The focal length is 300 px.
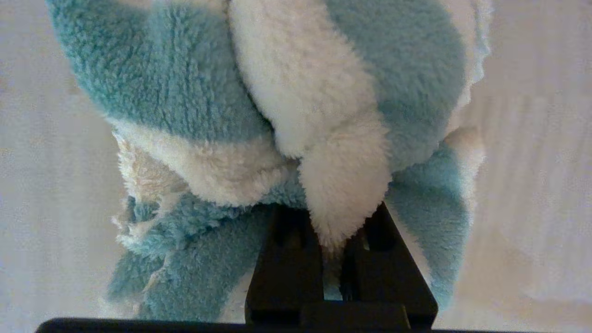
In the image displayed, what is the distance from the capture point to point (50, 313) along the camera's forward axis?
0.186 m

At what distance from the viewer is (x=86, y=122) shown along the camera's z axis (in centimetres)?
15.6

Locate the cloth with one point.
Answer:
[277, 116]

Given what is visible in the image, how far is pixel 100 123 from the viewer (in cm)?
15.7

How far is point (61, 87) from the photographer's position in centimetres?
15.0
